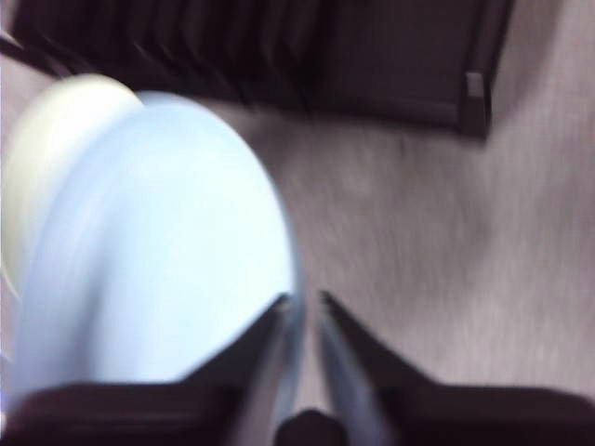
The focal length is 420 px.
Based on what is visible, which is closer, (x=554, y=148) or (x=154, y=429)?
(x=154, y=429)

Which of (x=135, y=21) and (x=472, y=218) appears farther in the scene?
(x=135, y=21)

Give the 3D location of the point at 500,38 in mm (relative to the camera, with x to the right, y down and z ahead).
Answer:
(85, -80, 183)

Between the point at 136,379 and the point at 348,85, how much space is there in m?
0.22

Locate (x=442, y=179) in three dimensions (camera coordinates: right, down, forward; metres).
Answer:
(0.085, -0.026, 0.259)

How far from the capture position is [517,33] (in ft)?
0.82

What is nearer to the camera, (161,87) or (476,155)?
(476,155)

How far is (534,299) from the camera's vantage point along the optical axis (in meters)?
0.23

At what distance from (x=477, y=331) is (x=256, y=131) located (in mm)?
204

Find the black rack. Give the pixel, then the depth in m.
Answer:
(372, 56), 0.281 m

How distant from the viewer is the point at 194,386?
5.8cm

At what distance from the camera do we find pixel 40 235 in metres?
0.21

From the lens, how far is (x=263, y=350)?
0.09m

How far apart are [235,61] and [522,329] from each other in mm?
246

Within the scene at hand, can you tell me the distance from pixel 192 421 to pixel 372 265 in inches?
8.91

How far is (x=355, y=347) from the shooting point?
0.09 metres

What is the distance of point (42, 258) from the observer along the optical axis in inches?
8.12

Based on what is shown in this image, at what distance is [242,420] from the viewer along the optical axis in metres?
0.07

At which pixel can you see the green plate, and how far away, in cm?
[46, 139], 30.1 cm
